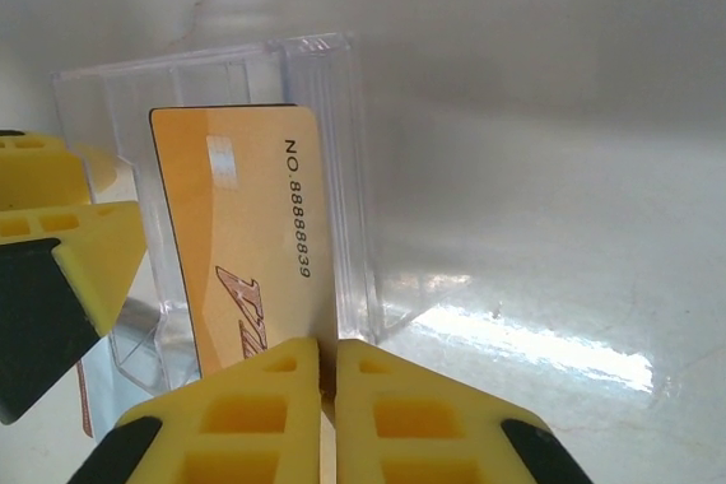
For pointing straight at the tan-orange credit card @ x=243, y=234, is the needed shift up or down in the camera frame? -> up
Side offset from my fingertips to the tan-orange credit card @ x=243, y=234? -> left: 1.8 cm
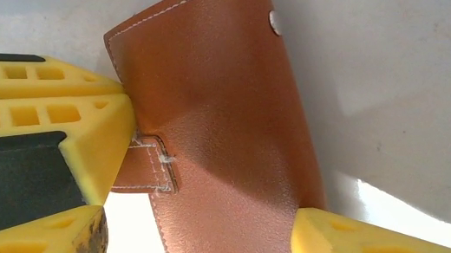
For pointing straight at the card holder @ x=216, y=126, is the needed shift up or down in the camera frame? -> up
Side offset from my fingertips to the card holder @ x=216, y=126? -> right: 0.4 cm
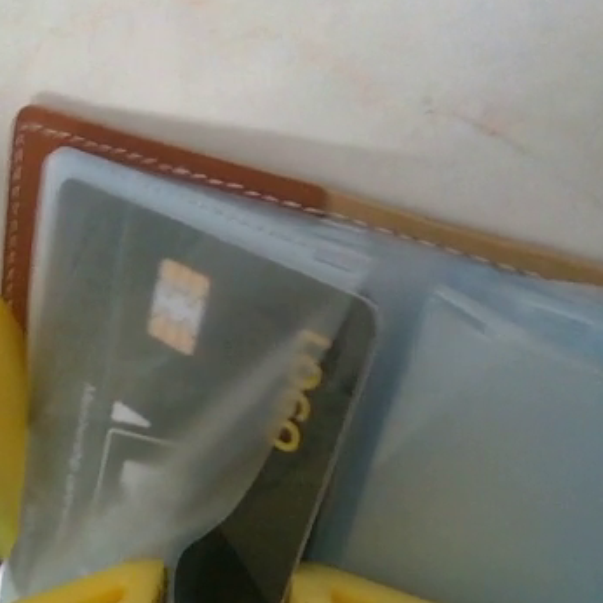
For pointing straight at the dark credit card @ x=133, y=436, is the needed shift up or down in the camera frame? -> up
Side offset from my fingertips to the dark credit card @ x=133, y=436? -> left: 1.4 cm
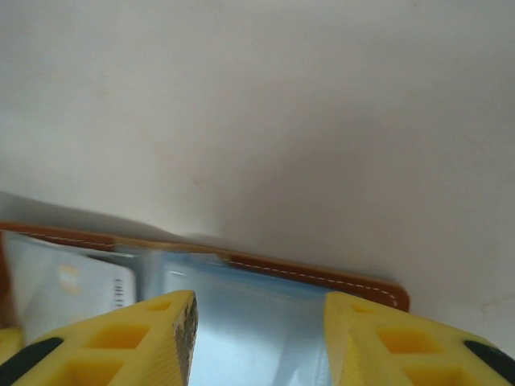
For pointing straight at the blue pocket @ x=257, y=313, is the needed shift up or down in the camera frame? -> down
